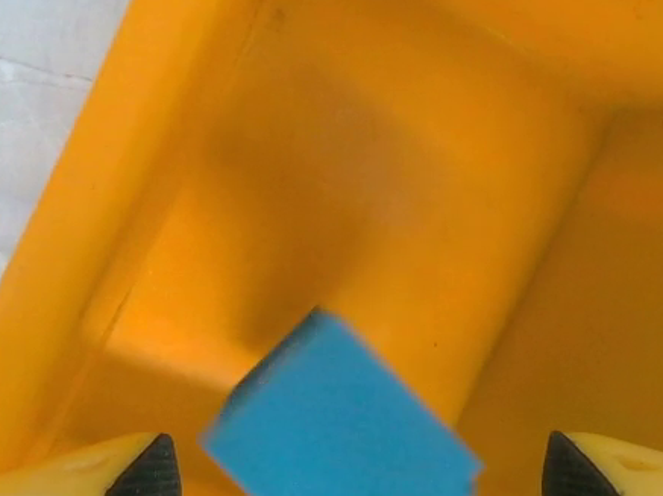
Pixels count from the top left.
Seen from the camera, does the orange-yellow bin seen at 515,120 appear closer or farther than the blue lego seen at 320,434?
farther
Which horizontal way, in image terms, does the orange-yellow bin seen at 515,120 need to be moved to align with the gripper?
left
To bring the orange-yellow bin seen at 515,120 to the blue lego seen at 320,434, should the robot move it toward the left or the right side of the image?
left
